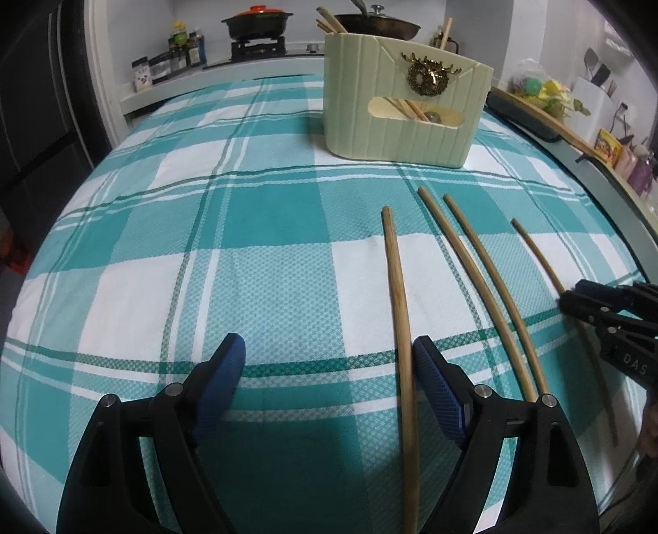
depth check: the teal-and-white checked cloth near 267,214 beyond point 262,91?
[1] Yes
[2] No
2
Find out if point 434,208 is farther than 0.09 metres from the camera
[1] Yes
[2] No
1
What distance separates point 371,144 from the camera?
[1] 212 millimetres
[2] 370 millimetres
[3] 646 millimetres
1
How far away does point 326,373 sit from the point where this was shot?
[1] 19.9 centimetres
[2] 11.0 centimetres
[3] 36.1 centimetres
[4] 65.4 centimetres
2
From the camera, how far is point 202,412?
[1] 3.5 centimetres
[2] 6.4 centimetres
2
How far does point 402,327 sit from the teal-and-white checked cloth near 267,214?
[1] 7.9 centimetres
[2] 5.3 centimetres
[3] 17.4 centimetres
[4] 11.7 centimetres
4
